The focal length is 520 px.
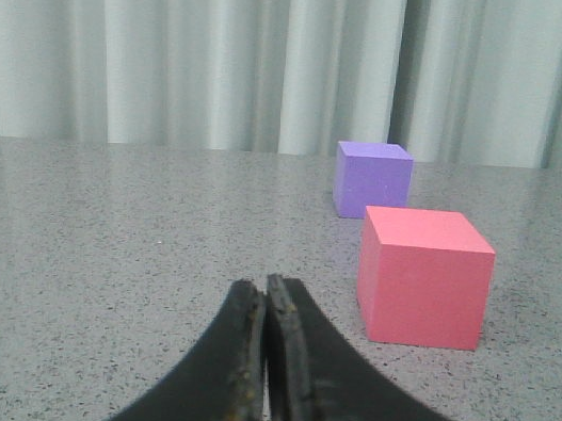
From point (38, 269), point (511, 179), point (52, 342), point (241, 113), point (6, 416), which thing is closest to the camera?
point (6, 416)

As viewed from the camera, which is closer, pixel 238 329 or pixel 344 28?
pixel 238 329

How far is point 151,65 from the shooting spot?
0.700m

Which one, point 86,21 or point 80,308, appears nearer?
point 80,308

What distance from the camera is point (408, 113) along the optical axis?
72.2 cm

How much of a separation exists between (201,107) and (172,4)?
138 mm

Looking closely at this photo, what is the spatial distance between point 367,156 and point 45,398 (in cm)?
32.5

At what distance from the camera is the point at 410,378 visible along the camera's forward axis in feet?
0.899

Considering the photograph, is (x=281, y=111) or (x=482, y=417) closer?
(x=482, y=417)

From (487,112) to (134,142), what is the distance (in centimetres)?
48.9

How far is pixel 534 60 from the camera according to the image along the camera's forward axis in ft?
2.254

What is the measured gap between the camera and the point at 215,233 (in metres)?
0.433

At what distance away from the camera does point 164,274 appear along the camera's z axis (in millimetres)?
361

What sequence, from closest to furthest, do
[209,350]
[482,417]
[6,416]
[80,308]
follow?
[209,350]
[6,416]
[482,417]
[80,308]

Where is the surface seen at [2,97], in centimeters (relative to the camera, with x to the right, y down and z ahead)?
(-36.1, -14.6, 66.8)

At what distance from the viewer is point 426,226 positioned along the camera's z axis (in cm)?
31.0

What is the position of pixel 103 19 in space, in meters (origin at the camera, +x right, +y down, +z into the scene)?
(-0.230, -0.248, 0.671)

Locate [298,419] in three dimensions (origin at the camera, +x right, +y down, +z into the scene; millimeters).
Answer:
(2, 30, 78)

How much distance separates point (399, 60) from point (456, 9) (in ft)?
0.299

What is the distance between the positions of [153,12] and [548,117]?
54.3cm

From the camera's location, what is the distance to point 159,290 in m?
0.338

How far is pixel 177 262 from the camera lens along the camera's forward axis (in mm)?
378

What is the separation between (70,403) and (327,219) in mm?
293
